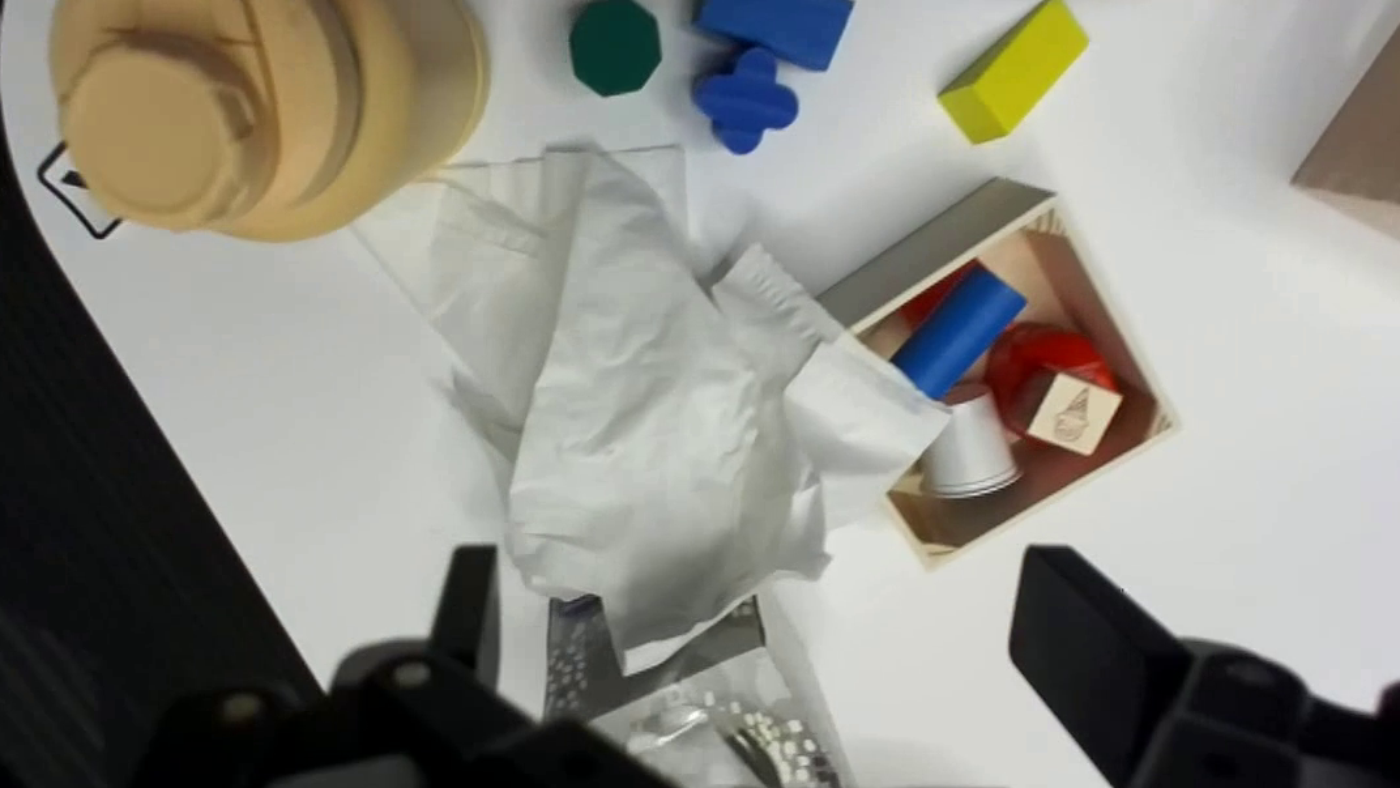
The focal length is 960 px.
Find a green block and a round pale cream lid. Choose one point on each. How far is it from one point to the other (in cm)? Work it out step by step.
Green block: at (622, 43), depth: about 40.2 cm
Round pale cream lid: at (169, 141), depth: about 20.8 cm
Gap in the image plane: about 15.3 cm
Depth gap = 40.2 - 20.8 = 19.4 cm
Total distance = sqrt(gap in the image plane^2 + depth gap^2) = sqrt(15.3^2 + 19.4^2) = 24.7 cm
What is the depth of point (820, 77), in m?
0.444
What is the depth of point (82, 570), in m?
1.567
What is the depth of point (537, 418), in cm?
44.5
